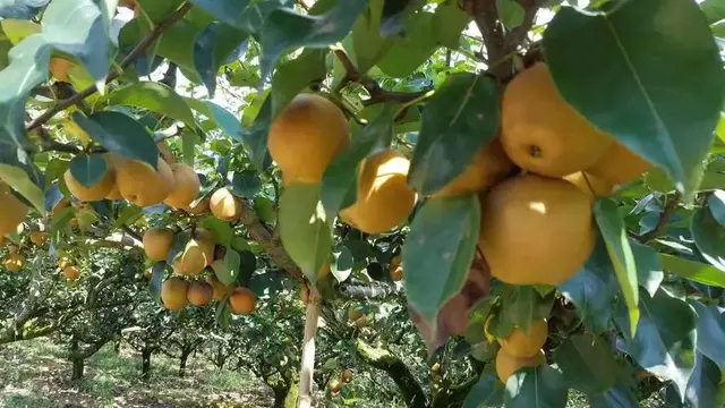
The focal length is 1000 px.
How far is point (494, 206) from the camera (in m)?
0.689
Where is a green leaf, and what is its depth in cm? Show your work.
Position in the image: (619, 254)
Edges: (604, 198), (636, 330)
Apparent size = sqrt((636 - 604)**2 + (330 - 198)**2) = 136 px
Real size ~ 8.9 cm
Distance = focal length * real size / apparent size = 1000 * 8.9 / 136 = 65.4 cm
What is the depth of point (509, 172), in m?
0.719
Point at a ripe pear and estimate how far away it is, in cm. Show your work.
Position in the image: (536, 230)
Edges: (479, 235), (594, 226)
Apparent size = sqrt((594 - 479)**2 + (235 - 226)**2) = 115 px
Real size ~ 7.8 cm
Distance = focal length * real size / apparent size = 1000 * 7.8 / 115 = 67.8 cm
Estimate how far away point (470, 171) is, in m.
0.699
